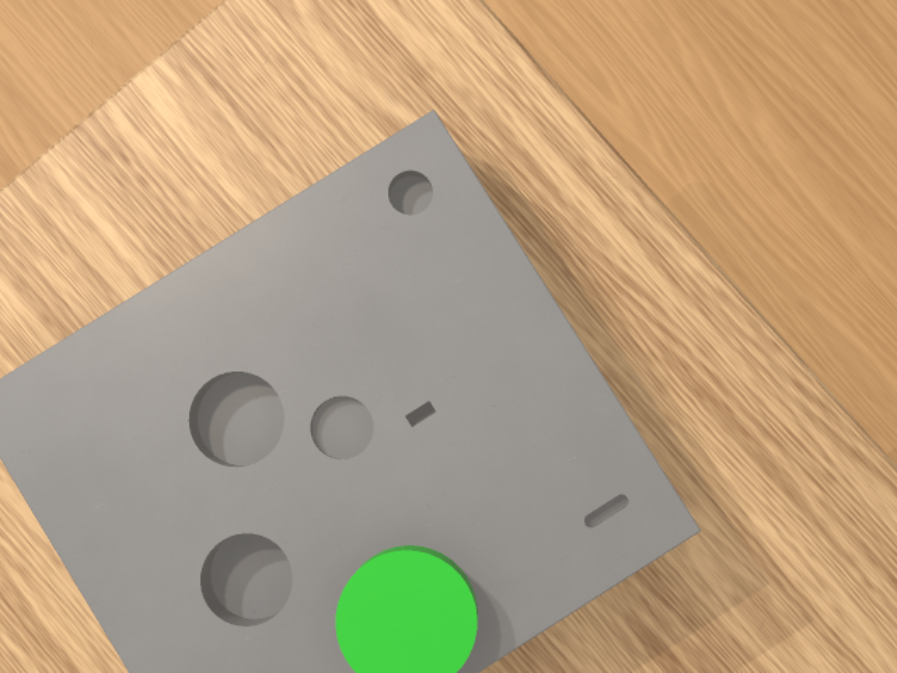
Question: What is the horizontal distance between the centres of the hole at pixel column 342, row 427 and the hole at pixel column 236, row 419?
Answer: 40 millimeters

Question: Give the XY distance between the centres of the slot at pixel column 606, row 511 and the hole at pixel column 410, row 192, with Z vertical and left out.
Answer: 143 millimeters

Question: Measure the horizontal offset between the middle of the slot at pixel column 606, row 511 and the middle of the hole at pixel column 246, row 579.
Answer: 139 millimeters

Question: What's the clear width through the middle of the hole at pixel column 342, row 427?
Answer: 24 millimeters

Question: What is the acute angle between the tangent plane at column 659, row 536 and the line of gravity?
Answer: 90 deg

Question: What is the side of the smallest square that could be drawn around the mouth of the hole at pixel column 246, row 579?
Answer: 35 millimeters

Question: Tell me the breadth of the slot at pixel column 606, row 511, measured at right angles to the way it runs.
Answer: 5 millimeters

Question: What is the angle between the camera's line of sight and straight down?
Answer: 4 deg

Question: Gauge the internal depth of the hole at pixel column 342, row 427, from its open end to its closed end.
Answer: 5 millimeters

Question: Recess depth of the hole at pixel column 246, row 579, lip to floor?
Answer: 17 millimeters

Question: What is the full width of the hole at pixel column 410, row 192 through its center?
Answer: 17 millimeters

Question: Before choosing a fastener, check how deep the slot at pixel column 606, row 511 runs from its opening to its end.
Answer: 4 millimeters

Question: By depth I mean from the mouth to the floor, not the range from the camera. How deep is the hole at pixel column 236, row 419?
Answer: 14 millimeters

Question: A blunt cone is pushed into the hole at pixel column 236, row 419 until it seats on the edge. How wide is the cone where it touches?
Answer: 36 millimeters

